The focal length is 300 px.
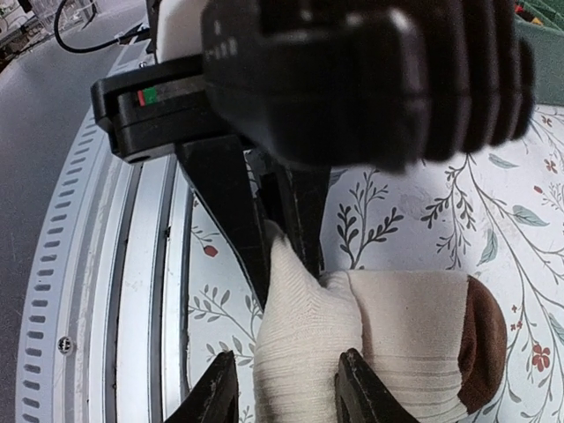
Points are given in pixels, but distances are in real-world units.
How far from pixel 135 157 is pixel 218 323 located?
92mm

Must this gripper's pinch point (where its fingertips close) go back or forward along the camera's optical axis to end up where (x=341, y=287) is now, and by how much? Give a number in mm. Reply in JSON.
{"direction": "forward", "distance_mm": 36}

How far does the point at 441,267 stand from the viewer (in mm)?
142

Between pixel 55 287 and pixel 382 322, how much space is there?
0.641 feet

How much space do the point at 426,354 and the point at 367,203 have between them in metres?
0.090

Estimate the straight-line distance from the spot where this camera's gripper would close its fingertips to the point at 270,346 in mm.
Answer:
8

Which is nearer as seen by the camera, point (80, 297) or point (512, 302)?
point (512, 302)

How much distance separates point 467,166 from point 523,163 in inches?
2.15

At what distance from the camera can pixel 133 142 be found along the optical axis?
7.9 cm

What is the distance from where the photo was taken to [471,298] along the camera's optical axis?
114mm

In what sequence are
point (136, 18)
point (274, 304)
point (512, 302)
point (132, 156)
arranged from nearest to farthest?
point (132, 156) → point (274, 304) → point (512, 302) → point (136, 18)

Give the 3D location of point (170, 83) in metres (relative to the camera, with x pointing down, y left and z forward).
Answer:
(-0.038, 0.034, 0.082)

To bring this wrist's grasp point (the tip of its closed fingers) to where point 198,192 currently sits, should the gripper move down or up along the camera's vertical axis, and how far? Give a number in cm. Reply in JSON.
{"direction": "up", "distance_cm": 5.8}

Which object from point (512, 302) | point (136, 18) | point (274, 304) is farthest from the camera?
point (136, 18)

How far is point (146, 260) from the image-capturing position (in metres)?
0.160

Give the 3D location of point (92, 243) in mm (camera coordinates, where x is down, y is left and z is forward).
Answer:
(22, 124, 168)

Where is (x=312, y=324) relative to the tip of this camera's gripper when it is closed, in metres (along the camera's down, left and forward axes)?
(-0.013, -0.009, 0.004)

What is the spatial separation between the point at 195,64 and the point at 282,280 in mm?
78

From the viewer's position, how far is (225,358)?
0.280ft

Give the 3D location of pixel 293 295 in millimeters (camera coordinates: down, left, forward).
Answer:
(30, -4, 102)

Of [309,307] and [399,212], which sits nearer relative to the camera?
[309,307]

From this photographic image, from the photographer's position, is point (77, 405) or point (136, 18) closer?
point (77, 405)

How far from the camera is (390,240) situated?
6.03 inches

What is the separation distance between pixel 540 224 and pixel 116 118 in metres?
0.231

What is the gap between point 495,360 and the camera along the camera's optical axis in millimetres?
97

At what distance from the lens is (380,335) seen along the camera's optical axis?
117 mm

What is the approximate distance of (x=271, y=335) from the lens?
0.099 m
